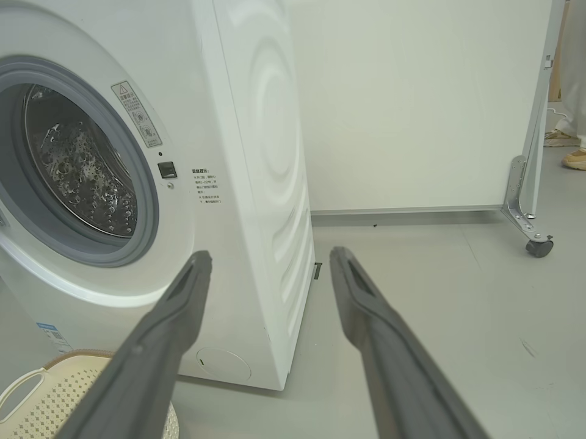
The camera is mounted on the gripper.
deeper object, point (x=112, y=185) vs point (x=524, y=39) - point (x=524, y=39)
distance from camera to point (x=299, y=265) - 69.1 centimeters
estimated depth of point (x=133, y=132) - 37.3 centimeters
